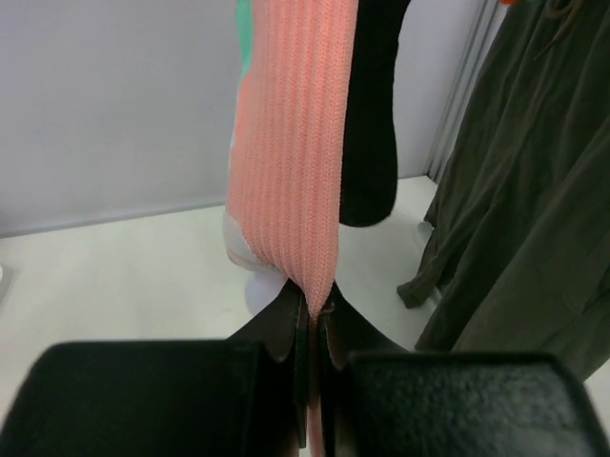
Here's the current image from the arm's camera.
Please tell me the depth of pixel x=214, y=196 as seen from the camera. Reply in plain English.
28.3 inches.
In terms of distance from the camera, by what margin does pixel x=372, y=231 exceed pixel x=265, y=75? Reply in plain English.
Pixel x=372, y=231 is 22.8 inches farther back.
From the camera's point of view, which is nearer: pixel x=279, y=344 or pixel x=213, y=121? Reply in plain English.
Pixel x=279, y=344 is in front.
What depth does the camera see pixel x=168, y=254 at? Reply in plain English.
I'd estimate 23.1 inches.
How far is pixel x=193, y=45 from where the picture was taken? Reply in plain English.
Pixel x=193, y=45 sits about 21.4 inches away.
